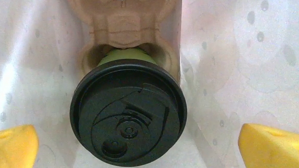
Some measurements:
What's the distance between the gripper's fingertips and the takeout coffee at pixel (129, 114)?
4.7 centimeters
